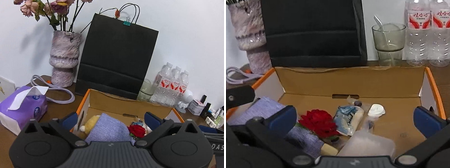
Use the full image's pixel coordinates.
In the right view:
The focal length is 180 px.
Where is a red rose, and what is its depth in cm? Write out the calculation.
Position in the image: (318, 122)
Edges: (305, 112), (337, 134)
Span in the image = √((337 − 305)² + (134 − 112)²) = 39 px
Physical span ≈ 5.8 cm
Depth = focal length × physical span / span in the image = 180 × 5.8 / 39 = 26.8 cm
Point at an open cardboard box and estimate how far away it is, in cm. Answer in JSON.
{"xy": [350, 81], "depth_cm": 35.9}
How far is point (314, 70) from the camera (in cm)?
36.6
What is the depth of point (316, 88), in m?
0.385
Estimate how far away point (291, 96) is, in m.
0.399
